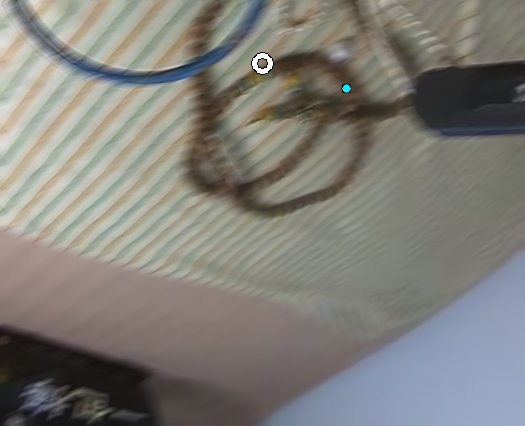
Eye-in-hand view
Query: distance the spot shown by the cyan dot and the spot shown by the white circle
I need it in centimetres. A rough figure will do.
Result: Just about 5 centimetres.
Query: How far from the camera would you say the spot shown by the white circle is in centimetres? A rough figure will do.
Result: About 21 centimetres from the camera.
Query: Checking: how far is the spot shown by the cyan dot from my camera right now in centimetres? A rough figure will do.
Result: The camera is 23 centimetres from the spot shown by the cyan dot.
